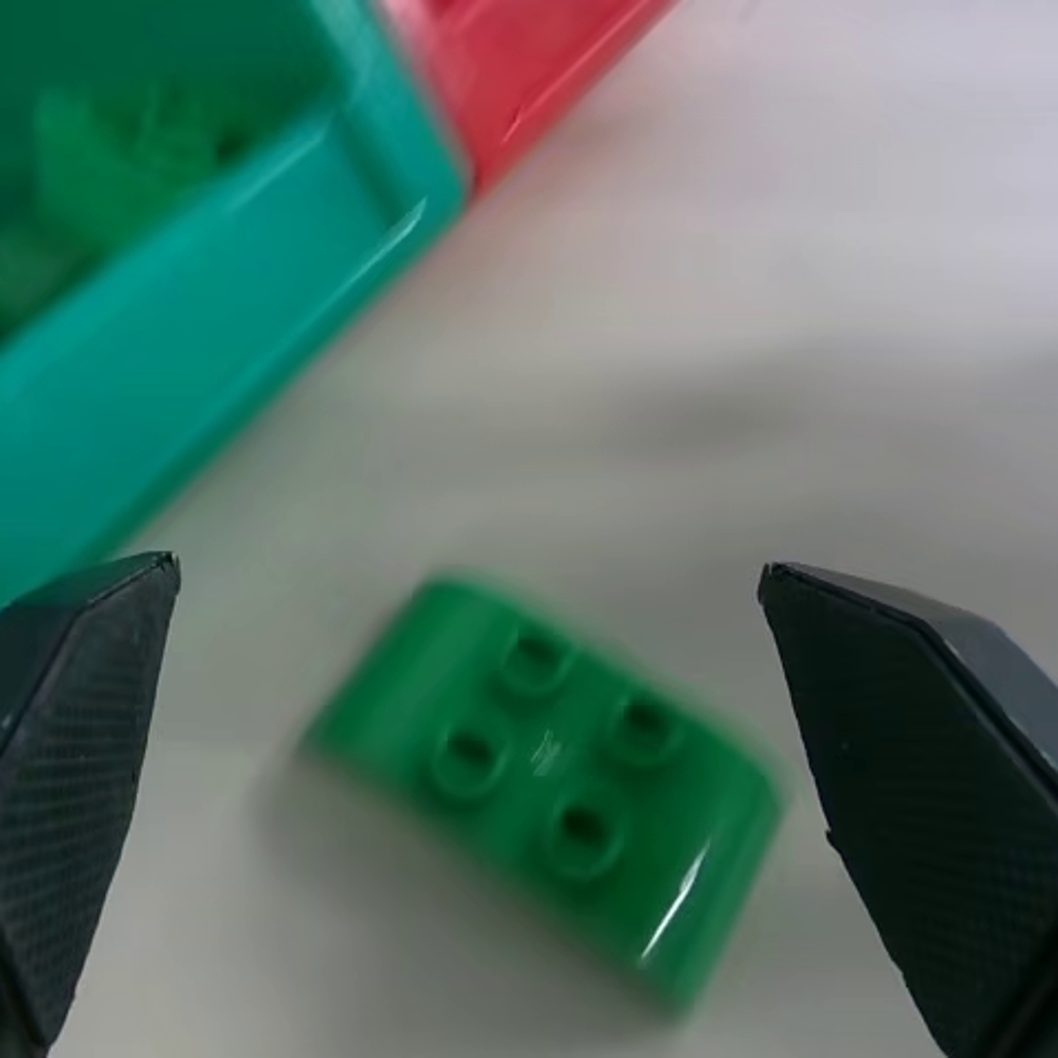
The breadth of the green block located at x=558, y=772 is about 0.036 metres.
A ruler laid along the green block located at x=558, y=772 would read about 0.066 metres.
